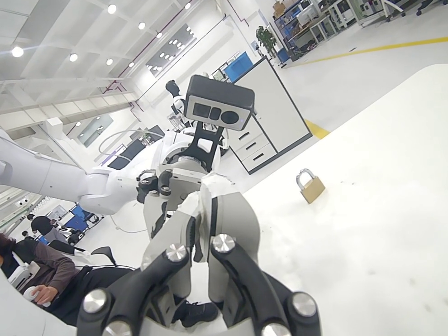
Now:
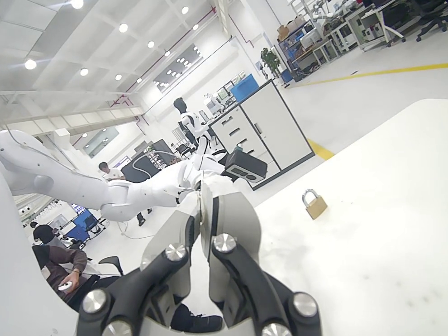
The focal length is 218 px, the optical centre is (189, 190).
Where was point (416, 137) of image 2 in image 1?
[425, 106]
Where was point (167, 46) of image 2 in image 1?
[159, 28]
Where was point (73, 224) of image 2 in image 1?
[72, 214]
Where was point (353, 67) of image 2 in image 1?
[351, 43]
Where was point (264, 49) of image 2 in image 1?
[260, 27]
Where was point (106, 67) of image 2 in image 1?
[96, 51]
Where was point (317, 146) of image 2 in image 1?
[314, 126]
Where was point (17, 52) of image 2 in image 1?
[3, 39]
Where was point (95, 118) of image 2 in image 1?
[87, 106]
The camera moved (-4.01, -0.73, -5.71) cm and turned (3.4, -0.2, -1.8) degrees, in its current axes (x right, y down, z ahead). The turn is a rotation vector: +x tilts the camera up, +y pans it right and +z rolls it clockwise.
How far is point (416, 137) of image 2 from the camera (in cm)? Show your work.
Same point in image 1: (425, 106)
Lens distortion: too large to triangulate
Depth ≈ 43.7 cm
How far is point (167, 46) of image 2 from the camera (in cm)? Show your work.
Same point in image 1: (159, 28)
Lens distortion: too large to triangulate
Depth ≈ 615.2 cm
